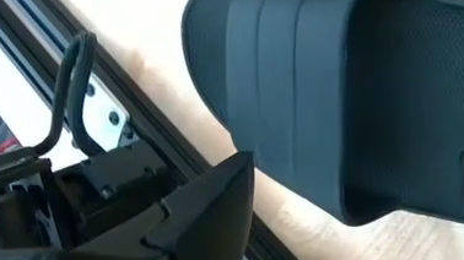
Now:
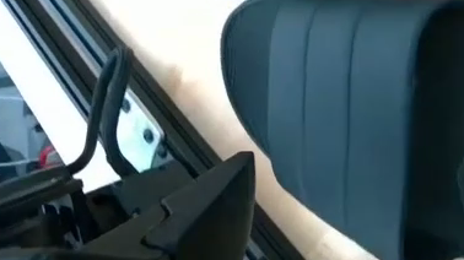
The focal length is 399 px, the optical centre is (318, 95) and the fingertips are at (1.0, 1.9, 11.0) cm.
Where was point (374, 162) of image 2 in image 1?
[317, 127]
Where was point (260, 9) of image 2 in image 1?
out of view
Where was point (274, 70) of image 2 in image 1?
[230, 49]
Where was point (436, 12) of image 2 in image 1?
out of view
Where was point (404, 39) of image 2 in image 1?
[337, 19]
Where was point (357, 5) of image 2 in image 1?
out of view
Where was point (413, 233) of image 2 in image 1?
[352, 189]
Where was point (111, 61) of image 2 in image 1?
[73, 47]
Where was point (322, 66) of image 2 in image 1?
[271, 46]
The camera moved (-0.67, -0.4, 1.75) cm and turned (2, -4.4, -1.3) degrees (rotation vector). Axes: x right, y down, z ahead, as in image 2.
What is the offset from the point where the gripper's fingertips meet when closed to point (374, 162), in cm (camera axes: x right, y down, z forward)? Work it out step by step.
Same point in image 1: (317, 127)
Lens distortion: small
Without the rotation = (317, 127) rotated by (-2, 4.4, 1.3) degrees = (347, 141)
Disparity in x = 347 - 374 = -27 px
Pixels from centre = 347 - 318 = 29 px
Depth = (focal length × move right - pixels from centre × move ahead) / disparity = (399 × (-0.67) - 29 × 1.75) / (-27) = (-267.33 - 50.75) / (-27) = -318.08 / (-27) = 11.8 cm
Right of the camera = (x - centre x) × depth / focal length = (374 - 318) × 11.8 / 399 = 1.7 cm
Down from the camera = (y - centre y) × depth / focal length = (162 - 95) × 11.8 / 399 = 2.0 cm
Offset = (right, down, depth) - fingertips = (1.7, 2.0, 11.8) - (1.0, 1.9, 11.0) = (0.7, 0.1, 0.8) cm
Between the fingers? maybe
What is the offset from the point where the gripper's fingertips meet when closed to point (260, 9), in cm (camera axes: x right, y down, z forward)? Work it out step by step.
Same point in image 1: out of view, so can't triangulate
Depth by eye ≈ 17.7 cm
Right of the camera = (x - centre x) × depth / focal length = (260 - 318) × 17.7 / 399 = -2.6 cm
Down from the camera = (y - centre y) × depth / focal length = (9 - 95) × 17.7 / 399 = -3.8 cm
Offset = (right, down, depth) - fingertips = (-2.6, -3.8, 17.7) - (1.0, 1.9, 11.0) = (-3.6, -5.7, 6.7) cm
Between the fingers? no
